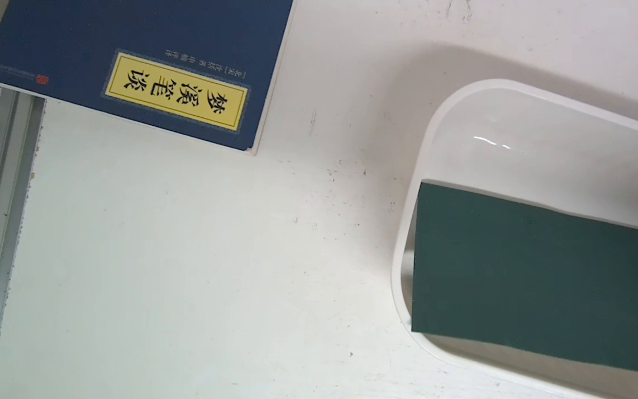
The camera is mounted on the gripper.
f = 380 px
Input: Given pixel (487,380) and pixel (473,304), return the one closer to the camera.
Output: Pixel (473,304).
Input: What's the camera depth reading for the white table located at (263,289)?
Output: 28.0 centimetres.
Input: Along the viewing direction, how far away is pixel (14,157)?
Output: 33.0 centimetres.
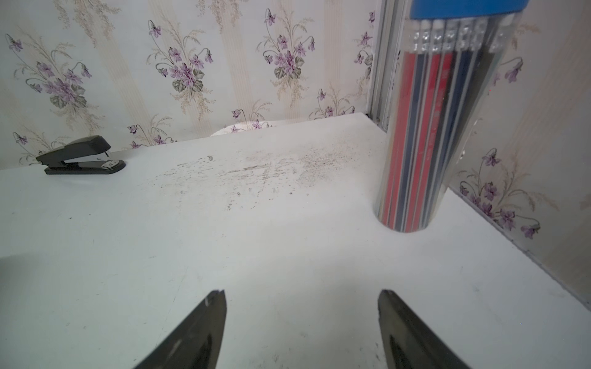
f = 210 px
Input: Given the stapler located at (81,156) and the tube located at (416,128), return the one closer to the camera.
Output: The tube.
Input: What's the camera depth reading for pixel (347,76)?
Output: 52.0 centimetres.
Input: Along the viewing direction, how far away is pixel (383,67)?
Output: 49.0 centimetres.
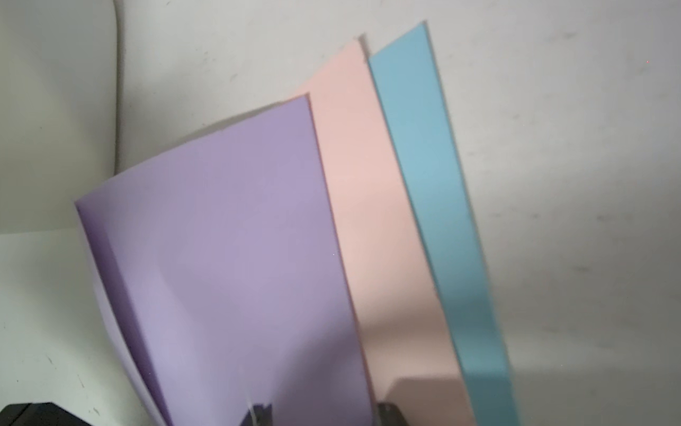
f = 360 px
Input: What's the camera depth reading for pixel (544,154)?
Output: 7.7 centimetres.
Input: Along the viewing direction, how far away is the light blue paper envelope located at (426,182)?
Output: 9.1 centimetres.
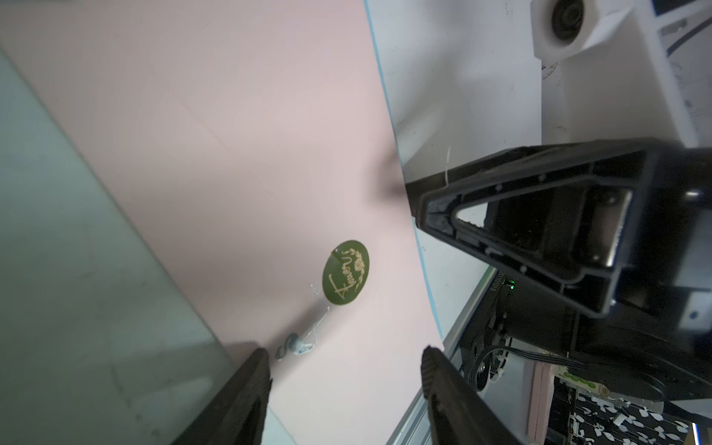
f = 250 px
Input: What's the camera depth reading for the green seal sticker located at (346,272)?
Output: 12.3 centimetres.
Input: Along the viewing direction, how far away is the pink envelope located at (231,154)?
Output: 8.2 centimetres.
